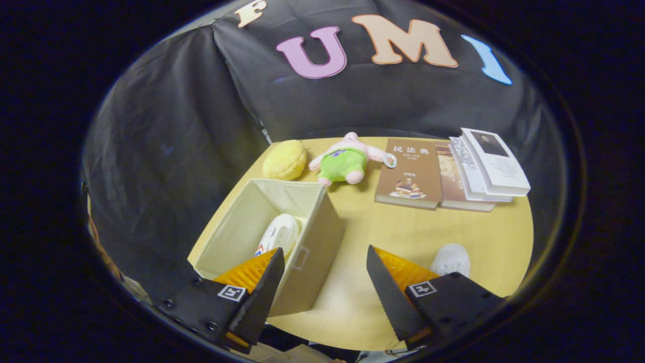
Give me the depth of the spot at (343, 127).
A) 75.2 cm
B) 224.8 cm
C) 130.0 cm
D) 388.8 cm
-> A)
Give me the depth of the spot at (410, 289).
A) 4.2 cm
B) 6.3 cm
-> B)
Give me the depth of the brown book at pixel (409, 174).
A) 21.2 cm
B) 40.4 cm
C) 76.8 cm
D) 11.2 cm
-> B)
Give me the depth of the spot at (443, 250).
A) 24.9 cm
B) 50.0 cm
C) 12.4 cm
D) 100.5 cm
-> A)
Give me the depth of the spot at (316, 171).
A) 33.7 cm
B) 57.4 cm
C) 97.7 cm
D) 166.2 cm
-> B)
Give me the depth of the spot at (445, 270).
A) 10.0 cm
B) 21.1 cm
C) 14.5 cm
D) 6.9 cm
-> B)
